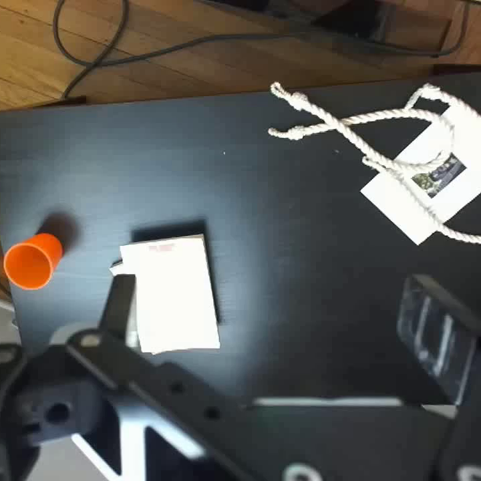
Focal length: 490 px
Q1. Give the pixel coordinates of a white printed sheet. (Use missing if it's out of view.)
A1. (x=475, y=143)

